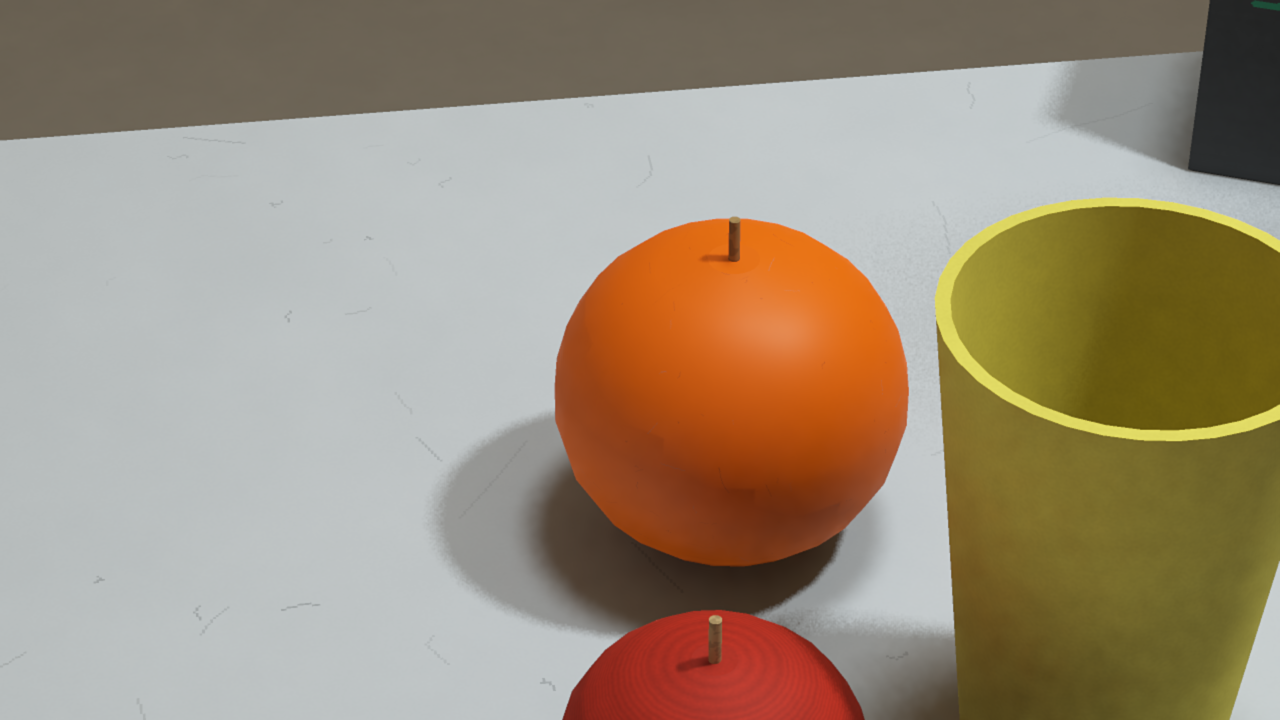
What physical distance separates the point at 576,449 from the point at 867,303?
71 millimetres

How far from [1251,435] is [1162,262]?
6.9 centimetres

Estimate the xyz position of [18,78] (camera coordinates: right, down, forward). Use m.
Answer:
(-0.469, -0.212, 2.305)

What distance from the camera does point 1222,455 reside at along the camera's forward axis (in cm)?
55.2

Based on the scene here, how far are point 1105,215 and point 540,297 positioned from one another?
20.0 centimetres

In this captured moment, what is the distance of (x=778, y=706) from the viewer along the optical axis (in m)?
0.573

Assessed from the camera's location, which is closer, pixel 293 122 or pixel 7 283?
pixel 7 283

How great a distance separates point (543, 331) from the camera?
75.8 cm

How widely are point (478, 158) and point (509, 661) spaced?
19.8cm

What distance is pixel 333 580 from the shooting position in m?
0.684

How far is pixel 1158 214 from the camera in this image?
606mm

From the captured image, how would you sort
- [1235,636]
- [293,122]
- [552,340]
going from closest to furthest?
[1235,636], [552,340], [293,122]

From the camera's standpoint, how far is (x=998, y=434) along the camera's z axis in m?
0.564

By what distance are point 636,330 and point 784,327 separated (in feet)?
0.103

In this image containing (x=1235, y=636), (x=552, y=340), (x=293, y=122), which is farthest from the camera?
(x=293, y=122)

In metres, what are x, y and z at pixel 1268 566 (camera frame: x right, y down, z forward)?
(0.121, 0.040, 0.589)

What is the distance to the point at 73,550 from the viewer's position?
692mm

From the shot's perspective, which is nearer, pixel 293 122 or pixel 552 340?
pixel 552 340

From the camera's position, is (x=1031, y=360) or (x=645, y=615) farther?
(x=645, y=615)

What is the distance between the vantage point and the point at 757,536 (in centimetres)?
65.5

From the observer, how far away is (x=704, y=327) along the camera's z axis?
0.645 m

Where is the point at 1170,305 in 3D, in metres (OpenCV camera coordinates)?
(0.107, -0.011, 0.615)

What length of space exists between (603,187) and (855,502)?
0.569ft
